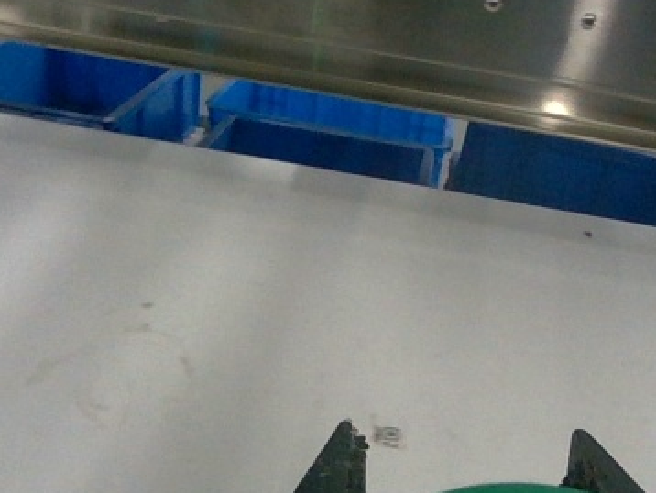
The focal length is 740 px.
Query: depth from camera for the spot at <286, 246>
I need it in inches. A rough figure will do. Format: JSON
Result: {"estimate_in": 19}
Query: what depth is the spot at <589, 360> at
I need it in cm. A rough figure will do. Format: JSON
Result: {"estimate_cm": 42}
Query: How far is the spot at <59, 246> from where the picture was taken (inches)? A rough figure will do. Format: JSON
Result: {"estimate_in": 19}
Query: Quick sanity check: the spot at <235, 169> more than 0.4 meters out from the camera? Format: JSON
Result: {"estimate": true}
